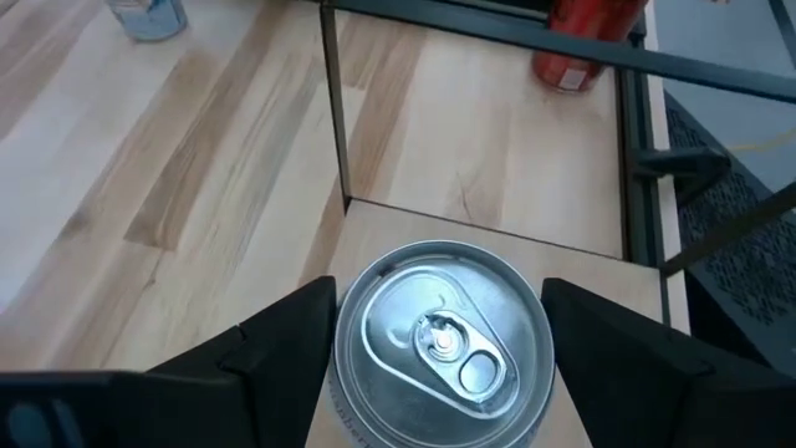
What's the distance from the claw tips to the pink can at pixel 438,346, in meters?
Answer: Close to 0.014 m.
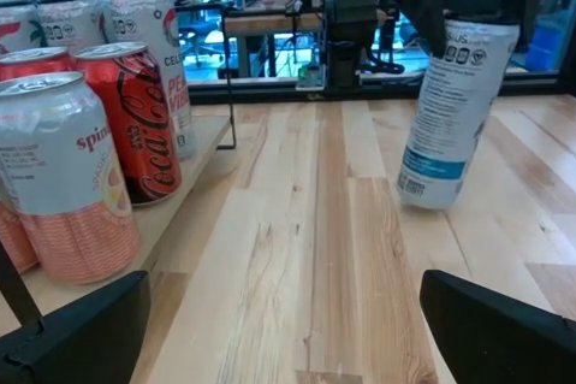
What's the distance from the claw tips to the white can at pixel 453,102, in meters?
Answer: Close to 0.281 m.
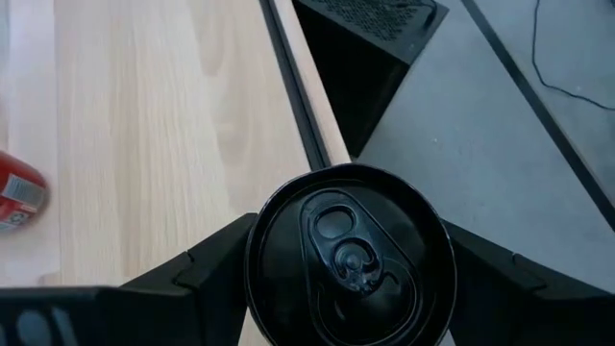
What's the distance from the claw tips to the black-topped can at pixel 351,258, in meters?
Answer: Close to 0.024 m.
